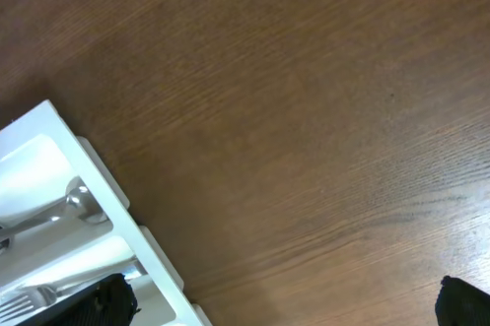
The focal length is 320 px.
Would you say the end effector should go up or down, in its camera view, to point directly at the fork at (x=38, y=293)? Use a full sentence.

To point right at the fork at (x=38, y=293), the image-frame shift for the gripper is down.

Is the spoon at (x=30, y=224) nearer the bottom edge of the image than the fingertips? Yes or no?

No.

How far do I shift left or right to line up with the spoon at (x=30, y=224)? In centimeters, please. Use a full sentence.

To line the gripper up with the spoon at (x=30, y=224), it needs to move 27 centimetres left.

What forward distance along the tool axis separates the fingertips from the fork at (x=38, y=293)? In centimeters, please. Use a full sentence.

Projected onto the approach axis, the distance from the fingertips to the fork at (x=38, y=293) comes to 19 centimetres.

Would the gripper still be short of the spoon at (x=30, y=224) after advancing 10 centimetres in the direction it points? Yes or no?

yes

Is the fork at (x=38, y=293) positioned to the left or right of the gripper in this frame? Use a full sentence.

To bring the tool in line with the fork at (x=38, y=293), nudge it left.

